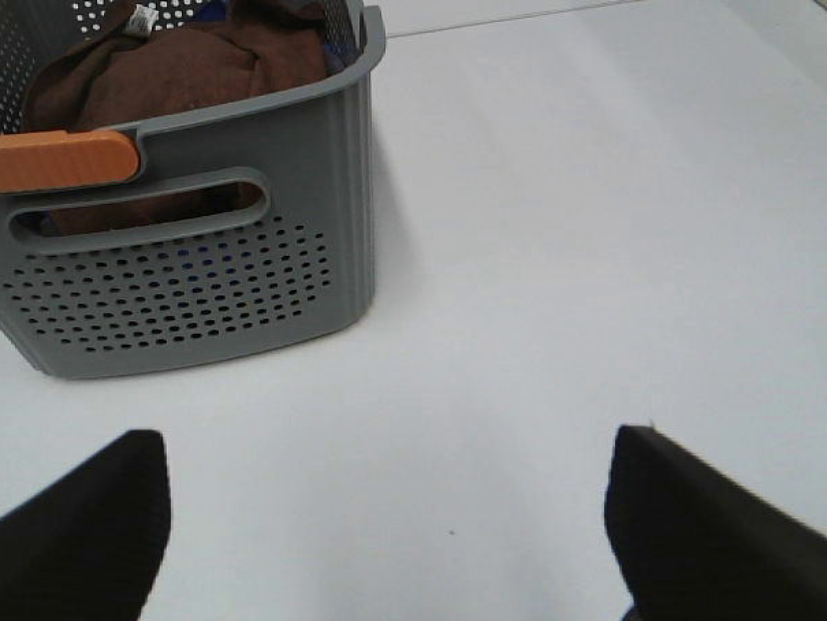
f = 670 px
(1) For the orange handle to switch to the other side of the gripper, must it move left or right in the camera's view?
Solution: right
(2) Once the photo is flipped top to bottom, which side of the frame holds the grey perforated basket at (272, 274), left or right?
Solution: left
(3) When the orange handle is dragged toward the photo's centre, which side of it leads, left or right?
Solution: right
